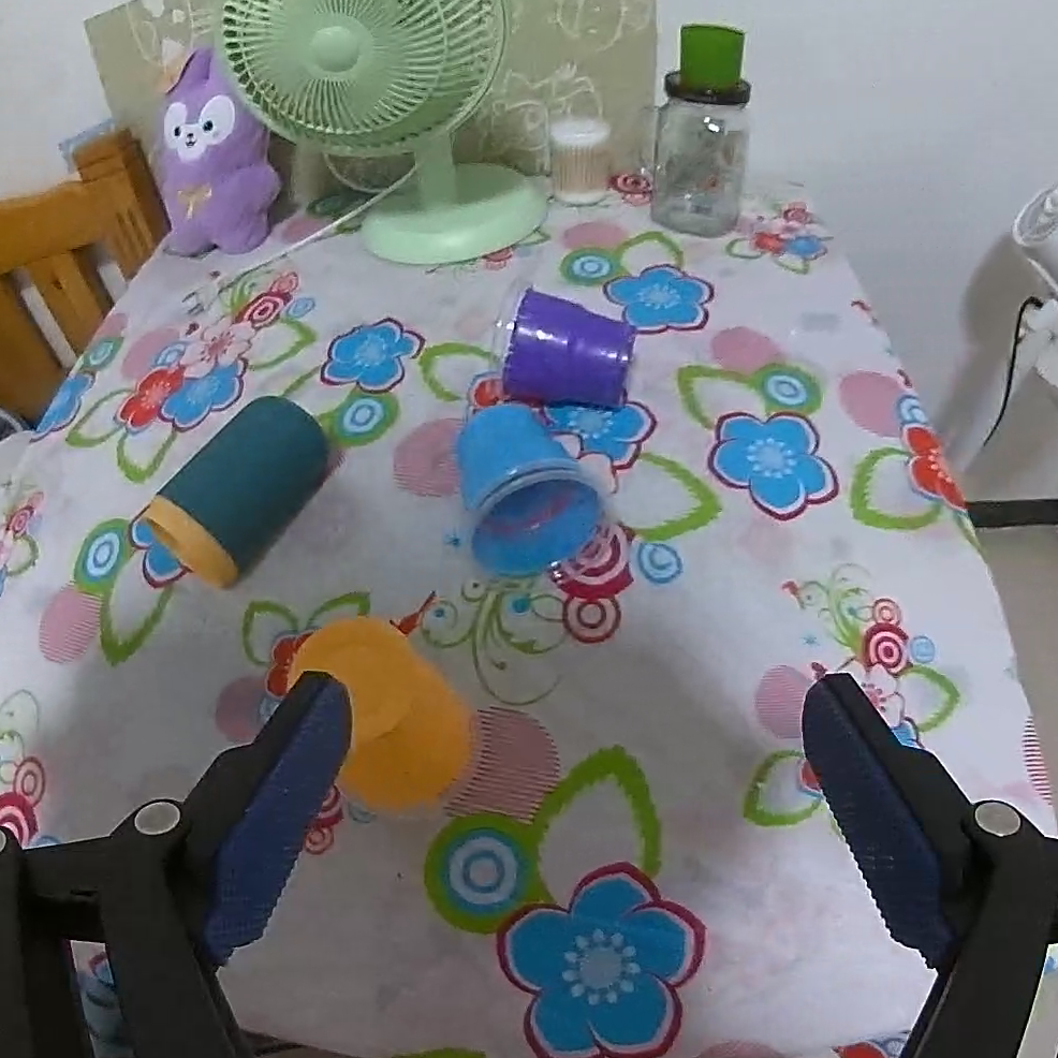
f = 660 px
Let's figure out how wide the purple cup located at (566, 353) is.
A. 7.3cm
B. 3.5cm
A.

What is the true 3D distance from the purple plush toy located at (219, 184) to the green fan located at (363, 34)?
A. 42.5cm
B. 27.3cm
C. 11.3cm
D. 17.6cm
B.

